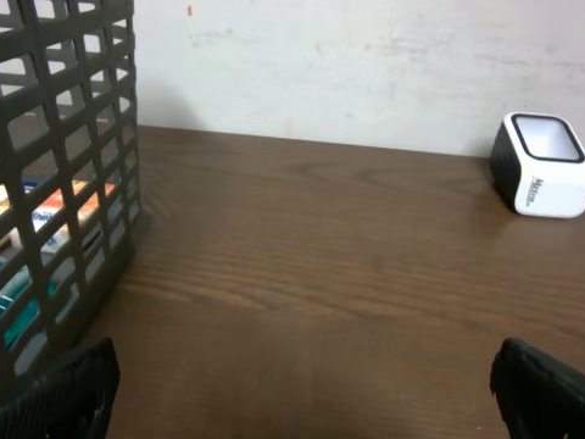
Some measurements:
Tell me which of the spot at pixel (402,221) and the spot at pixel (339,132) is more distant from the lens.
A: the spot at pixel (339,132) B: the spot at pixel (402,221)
A: the spot at pixel (339,132)
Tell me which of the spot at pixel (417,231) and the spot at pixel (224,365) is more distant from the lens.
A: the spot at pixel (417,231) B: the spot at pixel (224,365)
A: the spot at pixel (417,231)
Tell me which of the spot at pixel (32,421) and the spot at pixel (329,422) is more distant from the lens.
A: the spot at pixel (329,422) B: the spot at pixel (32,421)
A: the spot at pixel (329,422)
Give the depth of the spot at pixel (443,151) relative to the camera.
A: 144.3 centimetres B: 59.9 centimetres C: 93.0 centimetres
B: 59.9 centimetres
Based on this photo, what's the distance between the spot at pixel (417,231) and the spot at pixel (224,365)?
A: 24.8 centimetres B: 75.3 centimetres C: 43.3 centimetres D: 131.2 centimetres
A: 24.8 centimetres
